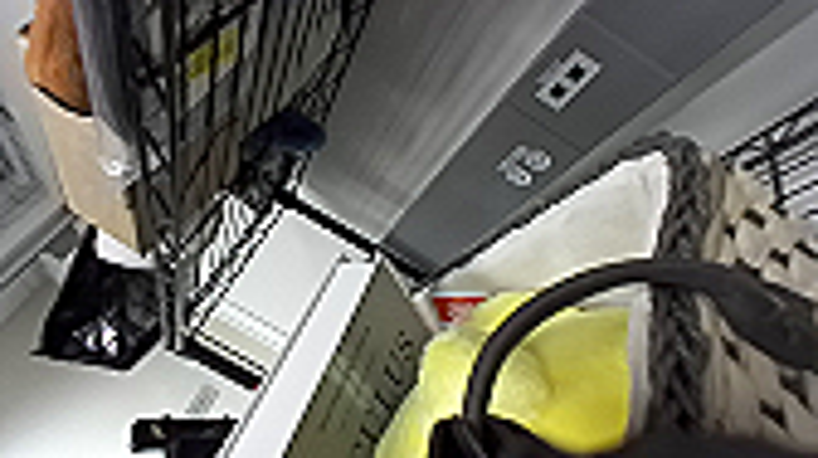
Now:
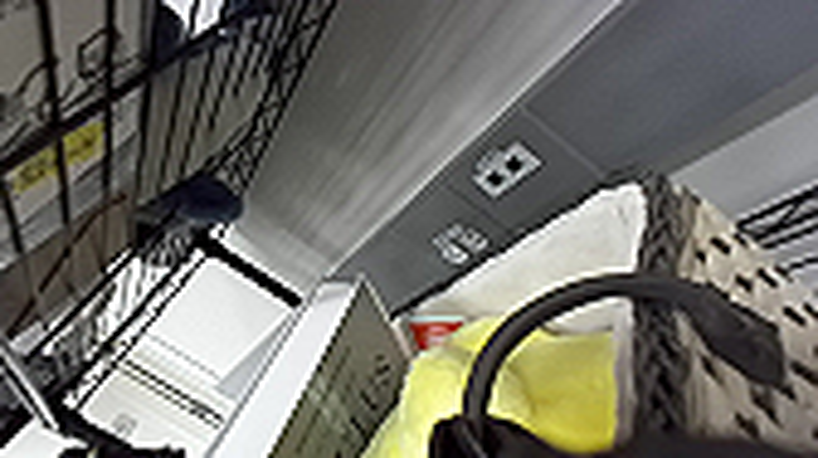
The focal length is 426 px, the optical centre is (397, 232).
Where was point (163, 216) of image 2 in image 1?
[255, 153]
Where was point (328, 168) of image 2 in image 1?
[393, 109]
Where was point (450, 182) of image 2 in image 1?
[513, 101]
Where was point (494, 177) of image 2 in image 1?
[556, 90]
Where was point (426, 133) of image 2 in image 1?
[486, 60]
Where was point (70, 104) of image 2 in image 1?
[224, 5]
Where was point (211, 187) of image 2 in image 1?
[298, 120]
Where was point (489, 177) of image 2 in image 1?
[552, 90]
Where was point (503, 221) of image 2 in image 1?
[566, 135]
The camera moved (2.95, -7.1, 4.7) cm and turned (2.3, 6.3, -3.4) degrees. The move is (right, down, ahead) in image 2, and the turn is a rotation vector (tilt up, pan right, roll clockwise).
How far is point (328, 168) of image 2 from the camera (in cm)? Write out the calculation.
Same point in image 1: (393, 109)
Lens distortion: small
Without the rotation = (393, 109) rotated by (-2.3, -6.3, 3.4) degrees = (353, 125)
Parallax in y = 125 - 168 = -43 px
Pixels from centre = 125 - 232 = -107 px
Depth = (focal length × move down - pixels from centre × move ahead) / parallax = (426 × (-7.1) - (-107) × 4.7) / (-43) = (-3024.6 - (-502.9)) / (-43) = -2521.7 / (-43) = 58.6 cm
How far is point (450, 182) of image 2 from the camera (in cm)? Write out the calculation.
Same point in image 1: (513, 101)
Lens distortion: small
Without the rotation = (513, 101) rotated by (-2.3, -6.3, 3.4) degrees = (470, 128)
Parallax in y = 128 - 182 = -54 px
Pixels from centre = 128 - 232 = -104 px
Depth = (focal length × move down - pixels from centre × move ahead) / parallax = (426 × (-7.1) - (-104) × 4.7) / (-54) = (-3024.6 - (-488.8)) / (-54) = -2535.8 / (-54) = 47.0 cm
